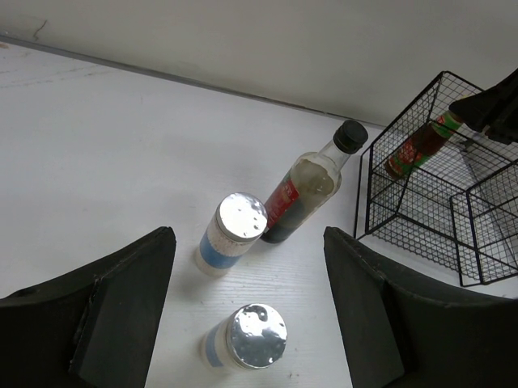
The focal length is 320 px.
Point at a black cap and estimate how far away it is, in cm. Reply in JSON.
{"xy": [351, 135], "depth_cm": 32.1}
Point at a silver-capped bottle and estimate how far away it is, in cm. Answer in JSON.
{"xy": [247, 341], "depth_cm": 28.1}
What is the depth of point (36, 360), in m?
0.06
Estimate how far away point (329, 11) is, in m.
0.54
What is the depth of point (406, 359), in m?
0.07
